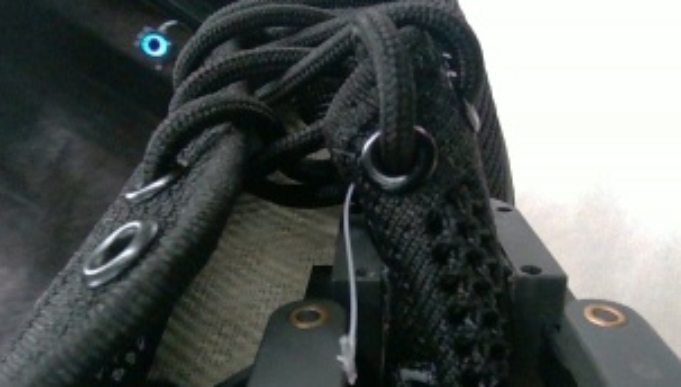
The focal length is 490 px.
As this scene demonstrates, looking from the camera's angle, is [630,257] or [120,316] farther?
[630,257]

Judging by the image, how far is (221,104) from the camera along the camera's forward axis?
0.089 metres

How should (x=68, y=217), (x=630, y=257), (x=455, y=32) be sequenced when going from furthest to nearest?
(x=68, y=217) → (x=630, y=257) → (x=455, y=32)

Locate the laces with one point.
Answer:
(291, 64)

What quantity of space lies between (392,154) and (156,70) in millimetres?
1542

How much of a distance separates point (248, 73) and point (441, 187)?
4.3 cm

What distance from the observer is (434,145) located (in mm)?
78

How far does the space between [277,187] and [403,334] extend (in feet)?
0.139

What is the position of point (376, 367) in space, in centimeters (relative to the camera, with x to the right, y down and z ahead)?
(0.6, 2.7, 7.4)

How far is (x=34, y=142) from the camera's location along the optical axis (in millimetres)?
1235

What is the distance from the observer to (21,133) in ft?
4.015

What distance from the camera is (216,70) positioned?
0.093m

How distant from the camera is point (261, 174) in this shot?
0.320ft

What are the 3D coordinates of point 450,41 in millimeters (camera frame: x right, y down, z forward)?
(21, -28, 90)

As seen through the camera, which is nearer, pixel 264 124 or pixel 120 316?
pixel 120 316

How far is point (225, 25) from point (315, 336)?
6.3 centimetres

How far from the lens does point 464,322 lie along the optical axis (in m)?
0.072

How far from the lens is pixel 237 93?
0.304 feet
